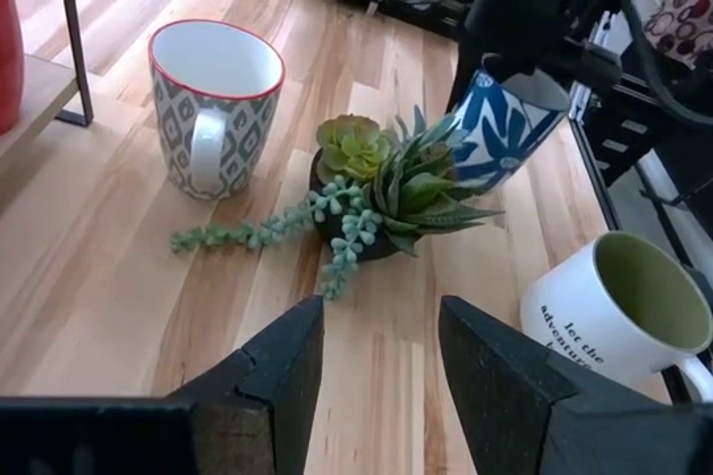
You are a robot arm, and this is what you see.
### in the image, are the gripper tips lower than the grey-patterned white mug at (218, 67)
Yes.

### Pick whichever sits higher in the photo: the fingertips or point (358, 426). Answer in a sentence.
The fingertips are higher in the photo.

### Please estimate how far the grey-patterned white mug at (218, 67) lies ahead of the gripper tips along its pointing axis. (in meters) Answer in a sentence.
Along where the gripper points, the separation between its tips and the grey-patterned white mug at (218, 67) is 0.24 meters.

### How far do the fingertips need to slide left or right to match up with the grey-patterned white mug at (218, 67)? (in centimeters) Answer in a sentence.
The side-to-side move that centers the gripper on the grey-patterned white mug at (218, 67) is 11 centimeters to the left.

